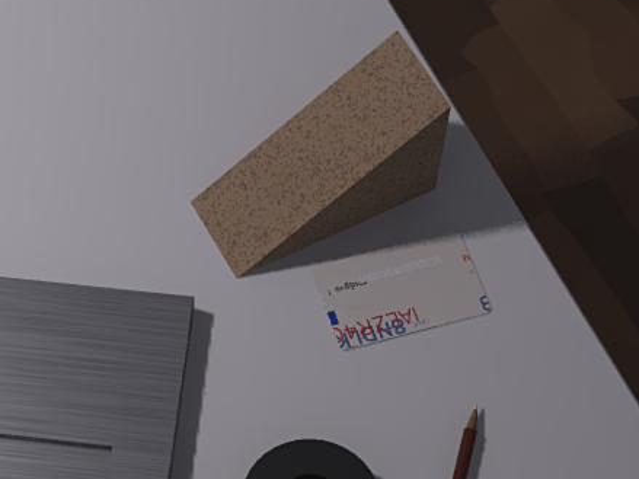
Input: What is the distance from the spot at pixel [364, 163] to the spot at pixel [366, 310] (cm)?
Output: About 8.0cm
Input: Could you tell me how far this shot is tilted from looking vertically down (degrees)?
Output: About 31 deg
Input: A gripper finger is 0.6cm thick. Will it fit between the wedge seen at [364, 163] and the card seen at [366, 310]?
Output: Yes
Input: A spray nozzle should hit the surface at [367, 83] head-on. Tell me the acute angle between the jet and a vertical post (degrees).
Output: About 33 deg
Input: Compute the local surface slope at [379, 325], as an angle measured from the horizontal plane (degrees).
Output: About 0 deg
